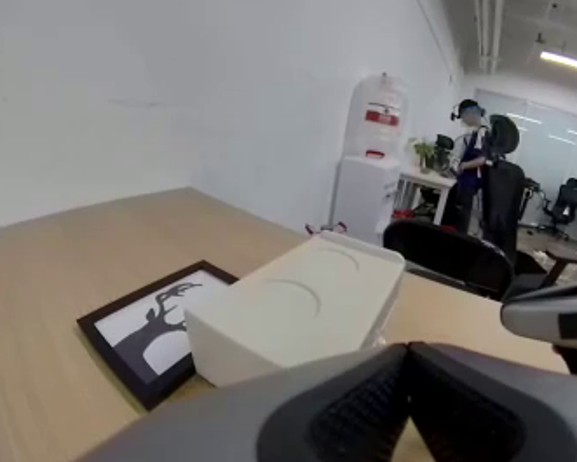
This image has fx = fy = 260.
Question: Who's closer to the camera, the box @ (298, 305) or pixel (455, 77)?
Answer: box @ (298, 305)

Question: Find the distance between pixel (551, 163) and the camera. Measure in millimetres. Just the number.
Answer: 2773

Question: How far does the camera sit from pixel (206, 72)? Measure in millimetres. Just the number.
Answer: 743

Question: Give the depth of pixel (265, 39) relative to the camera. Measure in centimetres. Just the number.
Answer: 82.7

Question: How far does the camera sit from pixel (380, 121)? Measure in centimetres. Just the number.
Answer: 126.5

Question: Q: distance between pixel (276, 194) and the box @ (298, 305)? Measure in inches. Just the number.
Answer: 36.9

